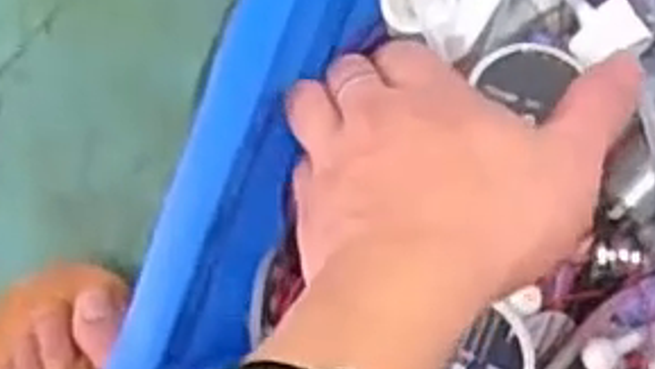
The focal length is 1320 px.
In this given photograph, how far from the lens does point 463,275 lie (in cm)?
35.5

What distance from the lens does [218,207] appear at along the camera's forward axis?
1.525ft

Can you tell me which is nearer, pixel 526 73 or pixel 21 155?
pixel 526 73

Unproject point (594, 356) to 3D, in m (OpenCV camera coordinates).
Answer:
(0.096, 0.062, 0.468)

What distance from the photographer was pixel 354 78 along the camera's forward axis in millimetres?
465

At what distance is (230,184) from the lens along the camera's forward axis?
0.47 metres

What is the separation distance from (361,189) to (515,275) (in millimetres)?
58

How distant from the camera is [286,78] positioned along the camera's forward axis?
47.4 centimetres

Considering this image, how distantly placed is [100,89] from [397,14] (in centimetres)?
28.3

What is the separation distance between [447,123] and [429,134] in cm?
1.0

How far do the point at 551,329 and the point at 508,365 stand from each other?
23 mm

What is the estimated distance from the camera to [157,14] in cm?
72.4

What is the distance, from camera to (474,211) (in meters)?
0.37

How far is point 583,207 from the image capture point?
15.59 inches

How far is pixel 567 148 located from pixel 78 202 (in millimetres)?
381

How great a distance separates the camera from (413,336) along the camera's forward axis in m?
0.34

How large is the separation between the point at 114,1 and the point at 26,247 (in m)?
0.14

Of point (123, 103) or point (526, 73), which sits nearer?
point (526, 73)

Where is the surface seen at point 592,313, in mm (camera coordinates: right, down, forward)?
(98, 48, 481)

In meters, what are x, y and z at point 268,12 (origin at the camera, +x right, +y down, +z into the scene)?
(-0.020, -0.060, 0.466)
